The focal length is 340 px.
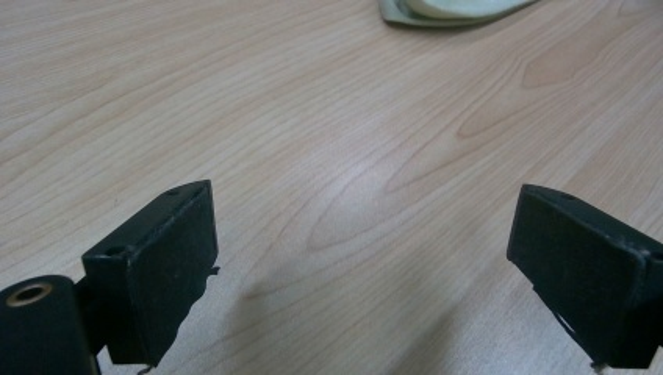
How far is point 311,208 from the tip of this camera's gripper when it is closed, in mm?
25

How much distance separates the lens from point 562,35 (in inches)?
8.45

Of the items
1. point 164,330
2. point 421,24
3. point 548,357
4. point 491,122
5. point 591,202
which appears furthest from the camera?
point 421,24

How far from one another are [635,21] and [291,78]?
240 millimetres

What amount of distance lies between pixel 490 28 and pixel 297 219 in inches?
7.18

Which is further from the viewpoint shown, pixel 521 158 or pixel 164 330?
pixel 521 158

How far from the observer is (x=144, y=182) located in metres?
0.135

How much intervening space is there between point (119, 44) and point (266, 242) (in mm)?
152

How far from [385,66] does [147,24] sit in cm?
14.3

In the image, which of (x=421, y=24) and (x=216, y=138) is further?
(x=421, y=24)

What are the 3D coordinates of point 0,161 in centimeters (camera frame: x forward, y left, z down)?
(13.7, 13.5, -1.1)

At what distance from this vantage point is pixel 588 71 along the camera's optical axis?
0.193m

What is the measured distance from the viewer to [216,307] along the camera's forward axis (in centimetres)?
10.8

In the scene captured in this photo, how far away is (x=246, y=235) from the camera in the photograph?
0.406 ft

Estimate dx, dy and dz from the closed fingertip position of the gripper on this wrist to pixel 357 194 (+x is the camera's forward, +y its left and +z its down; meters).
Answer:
(0.023, -0.001, -0.005)

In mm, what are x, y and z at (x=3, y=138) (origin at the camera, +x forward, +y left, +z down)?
(145, 141, -21)

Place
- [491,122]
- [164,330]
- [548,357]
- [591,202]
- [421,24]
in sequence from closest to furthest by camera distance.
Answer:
[164,330] < [548,357] < [591,202] < [491,122] < [421,24]

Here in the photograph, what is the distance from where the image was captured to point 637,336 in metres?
0.062

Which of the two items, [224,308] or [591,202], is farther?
[591,202]

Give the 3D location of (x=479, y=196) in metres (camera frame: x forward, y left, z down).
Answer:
(0.139, -0.061, 0.003)

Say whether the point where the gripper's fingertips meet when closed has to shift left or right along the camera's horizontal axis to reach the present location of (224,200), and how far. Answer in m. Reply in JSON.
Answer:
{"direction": "left", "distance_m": 0.051}

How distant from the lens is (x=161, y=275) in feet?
0.224

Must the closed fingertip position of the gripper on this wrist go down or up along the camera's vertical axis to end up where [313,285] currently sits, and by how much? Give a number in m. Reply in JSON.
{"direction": "down", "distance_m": 0.025}

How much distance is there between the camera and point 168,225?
0.071 m

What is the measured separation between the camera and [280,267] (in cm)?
11.7

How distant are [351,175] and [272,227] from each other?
39mm

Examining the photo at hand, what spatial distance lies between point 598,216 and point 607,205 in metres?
0.087
